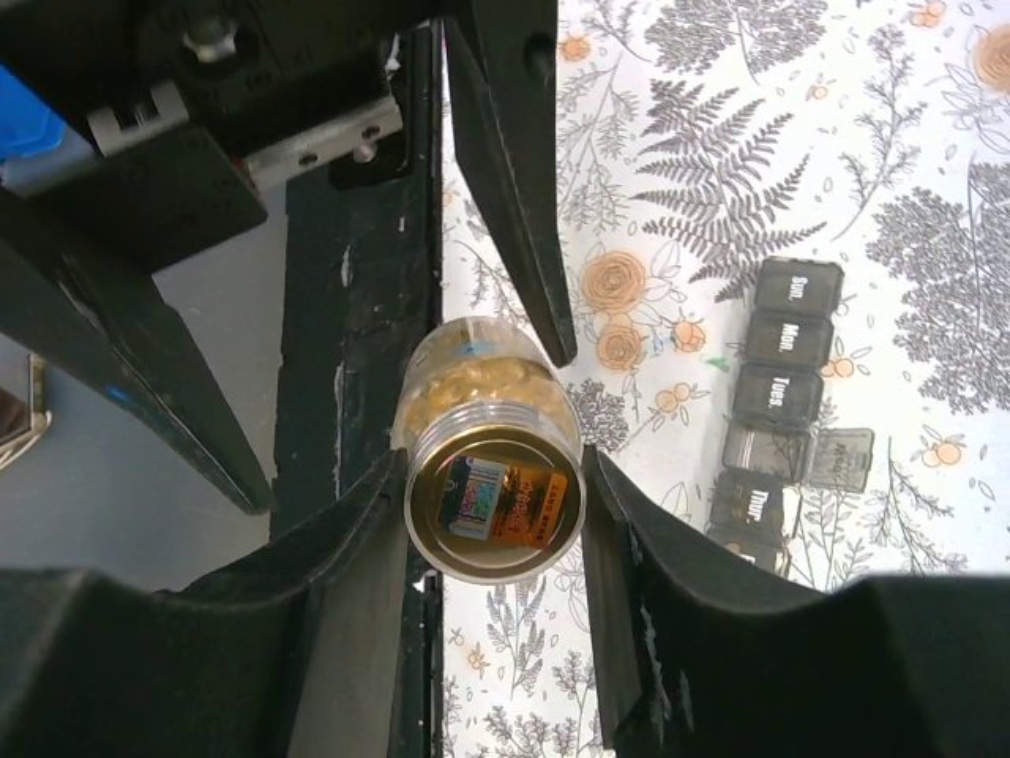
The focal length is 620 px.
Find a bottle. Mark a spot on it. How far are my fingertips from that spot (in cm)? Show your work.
Where the fingertips would meet: pixel (499, 465), depth ~ 14.9 cm
Bottle: pixel (485, 427), depth ~ 12.9 cm
Ahead = object depth - fingertip depth = 12.9 - 14.9 = -2.0 cm
Right of the fingertips ~ -0.3 cm
Down from the fingertips ~ -1.1 cm
Straight-line distance = sqrt(ahead**2 + right**2 + down**2) = sqrt((-2.0)**2 + (-0.3)**2 + (-1.1)**2) = 2.3 cm
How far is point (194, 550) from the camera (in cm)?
44.6
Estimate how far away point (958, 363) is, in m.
0.300
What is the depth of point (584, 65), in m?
0.415
